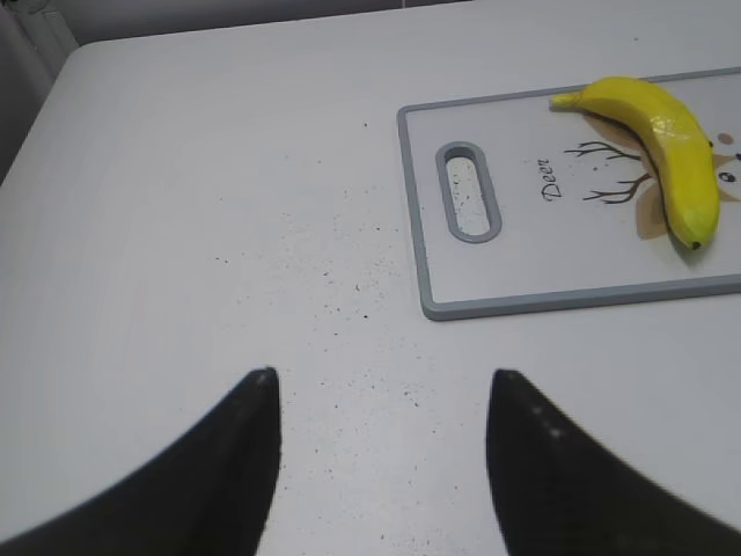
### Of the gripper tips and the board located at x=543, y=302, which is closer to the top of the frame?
The board located at x=543, y=302

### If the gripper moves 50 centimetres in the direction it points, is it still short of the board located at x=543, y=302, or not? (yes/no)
No

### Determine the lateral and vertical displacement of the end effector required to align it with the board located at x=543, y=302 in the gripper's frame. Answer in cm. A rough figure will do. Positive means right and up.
[11, -9]

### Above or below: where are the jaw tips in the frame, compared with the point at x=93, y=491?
Above

